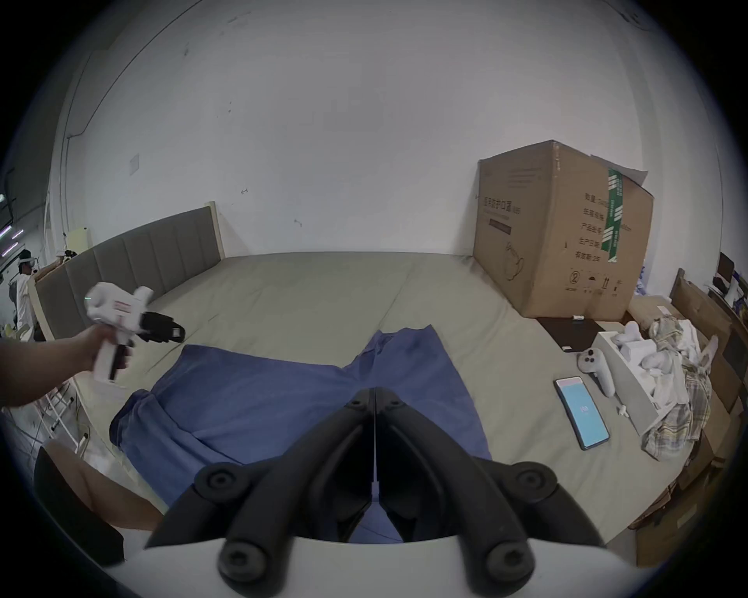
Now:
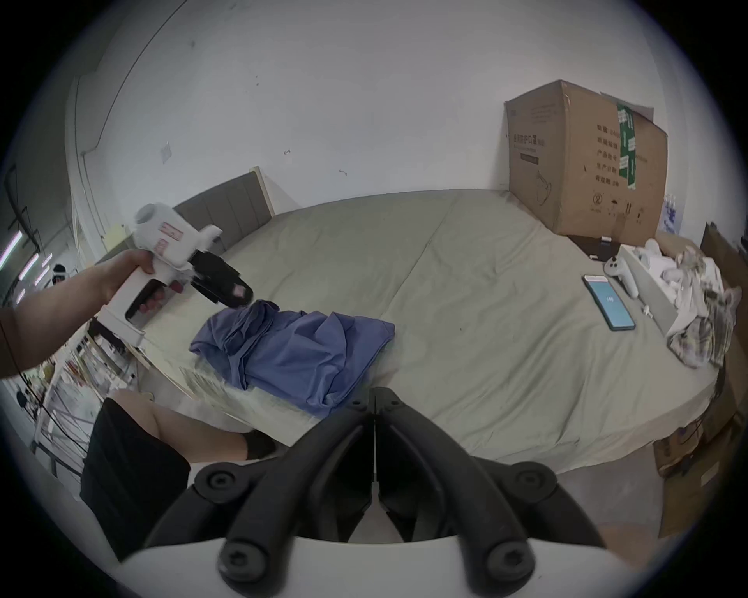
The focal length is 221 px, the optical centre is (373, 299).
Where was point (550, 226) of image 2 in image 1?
[517, 307]
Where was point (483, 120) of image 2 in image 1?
[454, 179]
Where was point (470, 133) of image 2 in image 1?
[437, 192]
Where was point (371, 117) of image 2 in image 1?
[336, 165]
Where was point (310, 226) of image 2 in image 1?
[251, 283]
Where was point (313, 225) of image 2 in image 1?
[255, 283]
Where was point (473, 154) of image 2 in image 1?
[439, 216]
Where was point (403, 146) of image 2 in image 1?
[364, 200]
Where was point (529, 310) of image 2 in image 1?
[489, 443]
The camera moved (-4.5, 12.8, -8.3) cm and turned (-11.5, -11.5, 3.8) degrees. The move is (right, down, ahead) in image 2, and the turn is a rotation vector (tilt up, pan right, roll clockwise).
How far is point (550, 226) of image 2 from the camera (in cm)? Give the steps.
Same point in image 1: (517, 307)
Lens distortion: too large to triangulate
Estimated depth: about 56.7 cm
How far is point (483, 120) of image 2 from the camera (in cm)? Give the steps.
Same point in image 1: (454, 179)
Lens distortion: too large to triangulate
Estimated depth: about 79.4 cm
